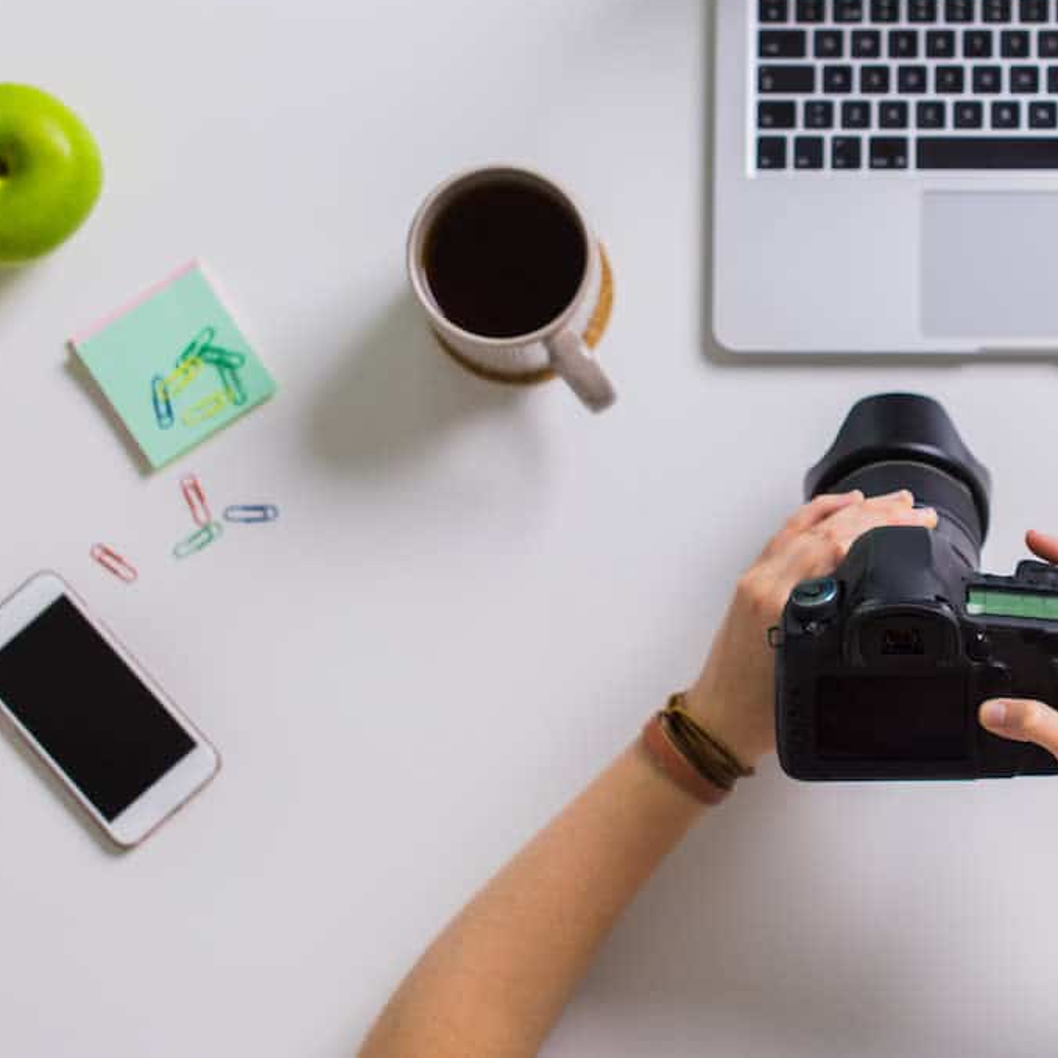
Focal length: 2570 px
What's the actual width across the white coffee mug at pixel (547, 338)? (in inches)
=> 3.5 inches
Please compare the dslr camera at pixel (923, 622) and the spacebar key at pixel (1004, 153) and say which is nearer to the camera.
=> the dslr camera
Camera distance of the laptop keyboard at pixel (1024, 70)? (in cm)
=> 127.7 centimetres
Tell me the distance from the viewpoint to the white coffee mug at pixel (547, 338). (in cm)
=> 120.7 centimetres
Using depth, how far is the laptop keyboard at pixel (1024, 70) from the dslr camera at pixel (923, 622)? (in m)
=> 0.349 metres
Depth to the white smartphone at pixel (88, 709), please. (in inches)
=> 49.8 inches
